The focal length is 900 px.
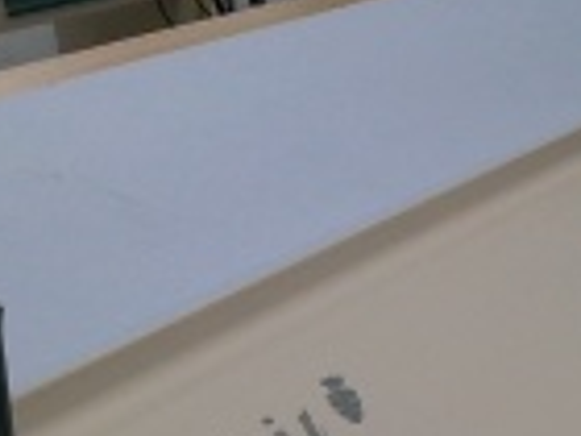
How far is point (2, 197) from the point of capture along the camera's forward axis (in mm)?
351

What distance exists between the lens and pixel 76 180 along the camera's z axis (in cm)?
36.4

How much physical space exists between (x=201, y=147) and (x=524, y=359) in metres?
0.186

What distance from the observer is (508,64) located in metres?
0.478

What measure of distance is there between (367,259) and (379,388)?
62 mm

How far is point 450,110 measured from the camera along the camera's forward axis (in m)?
0.422

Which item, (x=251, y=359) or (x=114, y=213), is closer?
(x=251, y=359)

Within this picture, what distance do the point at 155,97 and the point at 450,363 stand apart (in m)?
0.241

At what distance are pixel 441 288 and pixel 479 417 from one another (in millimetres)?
61

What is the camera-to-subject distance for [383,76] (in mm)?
460

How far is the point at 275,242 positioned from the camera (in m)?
0.316

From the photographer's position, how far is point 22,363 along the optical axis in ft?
0.849

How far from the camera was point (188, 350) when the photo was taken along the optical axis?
25.3 cm

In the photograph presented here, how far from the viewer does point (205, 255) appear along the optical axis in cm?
31.0

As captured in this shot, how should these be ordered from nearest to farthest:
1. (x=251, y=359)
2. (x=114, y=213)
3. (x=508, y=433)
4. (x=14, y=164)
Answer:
(x=508, y=433) < (x=251, y=359) < (x=114, y=213) < (x=14, y=164)

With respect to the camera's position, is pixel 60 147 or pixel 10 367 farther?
pixel 60 147

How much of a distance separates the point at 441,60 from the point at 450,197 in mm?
183

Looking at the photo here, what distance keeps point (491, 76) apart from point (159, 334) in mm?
274

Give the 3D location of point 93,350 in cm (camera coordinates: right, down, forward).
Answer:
(-5.7, 3.9, 26.3)

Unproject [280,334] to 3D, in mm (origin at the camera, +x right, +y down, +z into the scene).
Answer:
(-3, 34, 264)

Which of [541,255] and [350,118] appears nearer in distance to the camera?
[541,255]

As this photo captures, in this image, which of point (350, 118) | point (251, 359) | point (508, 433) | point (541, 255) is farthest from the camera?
point (350, 118)

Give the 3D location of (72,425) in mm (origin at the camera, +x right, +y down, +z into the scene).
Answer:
(-55, 53, 229)
